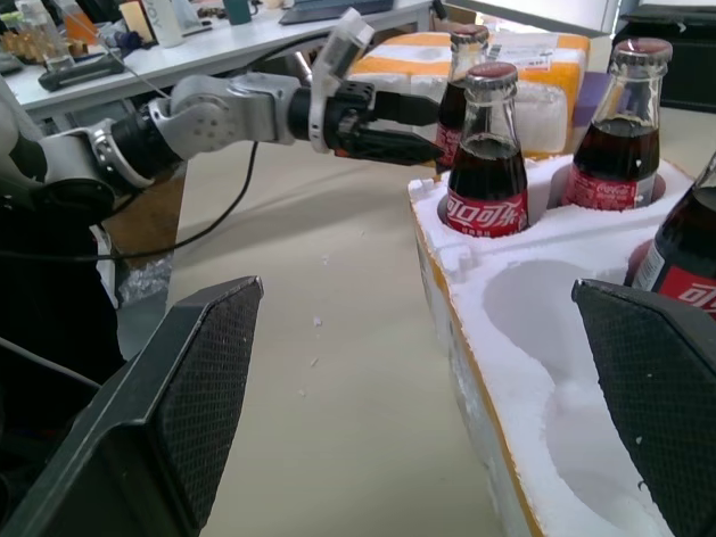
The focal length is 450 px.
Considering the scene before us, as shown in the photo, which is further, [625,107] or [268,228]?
[268,228]

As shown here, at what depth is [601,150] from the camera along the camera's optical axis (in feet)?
0.892

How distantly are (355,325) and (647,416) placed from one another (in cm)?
29.4

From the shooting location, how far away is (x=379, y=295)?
38.8 cm

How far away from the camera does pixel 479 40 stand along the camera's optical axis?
353 millimetres

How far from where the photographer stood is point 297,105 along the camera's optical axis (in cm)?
38.9

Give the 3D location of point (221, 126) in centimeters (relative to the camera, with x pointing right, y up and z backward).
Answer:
(-12.0, 12.5, -39.3)

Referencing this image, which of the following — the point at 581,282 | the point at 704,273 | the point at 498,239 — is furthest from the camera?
the point at 498,239

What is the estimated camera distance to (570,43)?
1.667 ft

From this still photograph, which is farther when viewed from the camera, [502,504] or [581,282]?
[502,504]

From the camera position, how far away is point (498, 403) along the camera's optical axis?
195 mm

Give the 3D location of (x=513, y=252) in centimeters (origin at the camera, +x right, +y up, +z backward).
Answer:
(9.3, 1.0, -26.9)

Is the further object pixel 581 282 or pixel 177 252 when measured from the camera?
pixel 177 252

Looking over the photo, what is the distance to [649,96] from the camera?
0.852ft

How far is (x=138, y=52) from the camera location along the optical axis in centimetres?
131.3

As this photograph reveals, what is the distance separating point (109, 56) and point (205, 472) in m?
1.496

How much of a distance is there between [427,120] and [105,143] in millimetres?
294

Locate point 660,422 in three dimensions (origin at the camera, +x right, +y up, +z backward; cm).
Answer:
(4.9, -2.5, -7.3)

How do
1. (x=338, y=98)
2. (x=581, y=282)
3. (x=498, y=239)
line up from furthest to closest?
1. (x=338, y=98)
2. (x=498, y=239)
3. (x=581, y=282)

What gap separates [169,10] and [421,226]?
134.5cm

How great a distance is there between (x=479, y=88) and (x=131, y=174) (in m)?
0.322

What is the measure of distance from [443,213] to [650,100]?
0.136 m

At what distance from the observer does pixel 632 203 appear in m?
0.282
